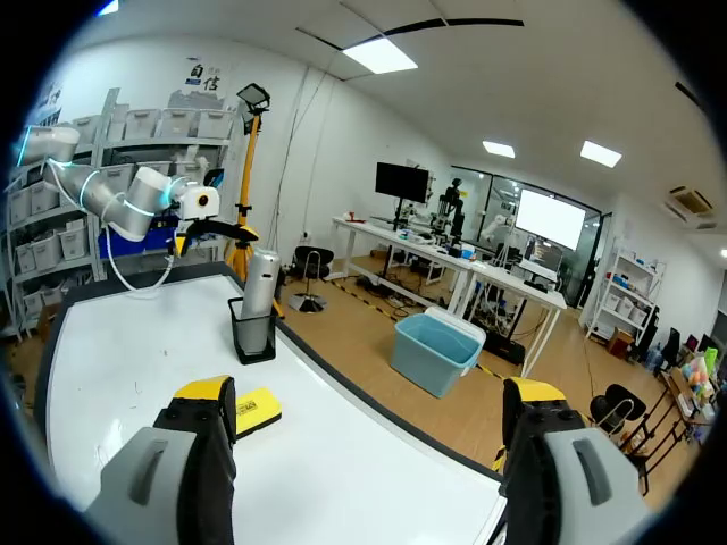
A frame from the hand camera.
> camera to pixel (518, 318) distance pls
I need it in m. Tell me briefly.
I'd estimate 1.93 meters.
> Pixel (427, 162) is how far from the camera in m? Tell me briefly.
Somewhere near 4.56 meters.
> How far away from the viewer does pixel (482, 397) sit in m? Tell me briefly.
It's roughly 1.38 meters from the lens.
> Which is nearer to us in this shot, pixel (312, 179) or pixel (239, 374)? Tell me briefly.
Pixel (239, 374) is the nearer one.
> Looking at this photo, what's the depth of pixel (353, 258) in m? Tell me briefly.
That's 3.92 meters.
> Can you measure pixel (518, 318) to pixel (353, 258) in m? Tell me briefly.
Roughly 2.69 meters.
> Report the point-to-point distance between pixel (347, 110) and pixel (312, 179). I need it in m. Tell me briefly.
Approximately 1.13 meters.
